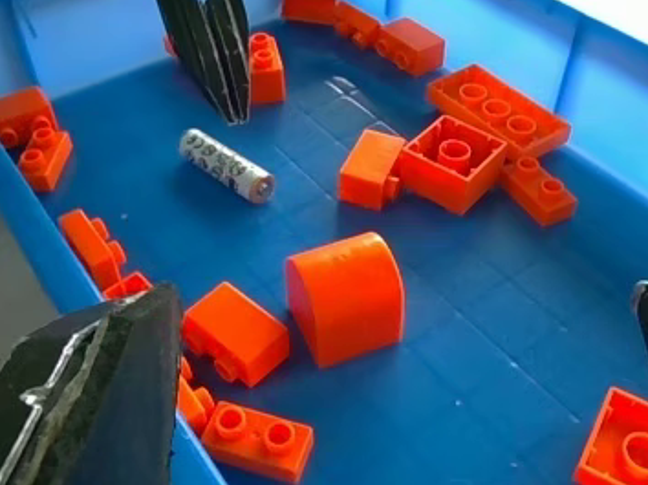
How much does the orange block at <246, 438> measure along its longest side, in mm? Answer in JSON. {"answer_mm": 31}
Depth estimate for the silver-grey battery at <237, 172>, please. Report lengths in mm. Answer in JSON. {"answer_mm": 287}
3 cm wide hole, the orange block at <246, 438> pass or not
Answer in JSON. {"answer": true}
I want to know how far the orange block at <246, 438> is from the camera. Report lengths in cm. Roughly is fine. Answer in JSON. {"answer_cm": 21}
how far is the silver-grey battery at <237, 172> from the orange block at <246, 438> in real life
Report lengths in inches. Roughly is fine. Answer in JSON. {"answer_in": 5}
